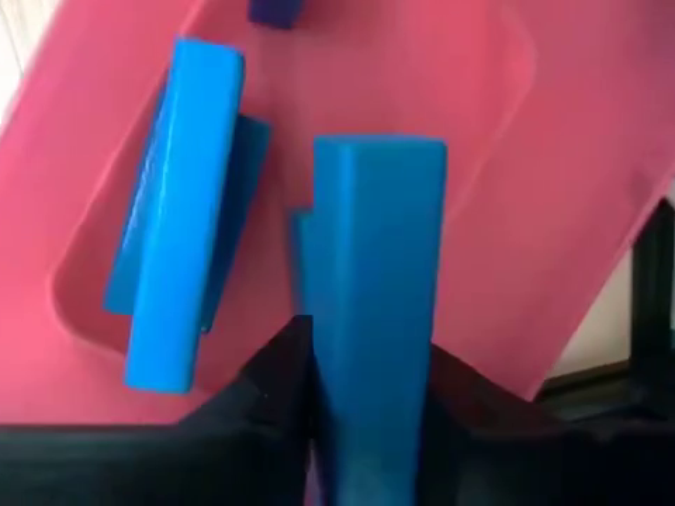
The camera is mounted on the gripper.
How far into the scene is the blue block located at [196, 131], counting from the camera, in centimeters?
It's about 9.0cm away.
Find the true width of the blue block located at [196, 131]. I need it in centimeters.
The blue block located at [196, 131]: about 1.4cm.
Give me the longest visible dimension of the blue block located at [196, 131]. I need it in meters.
It's 0.072m long.
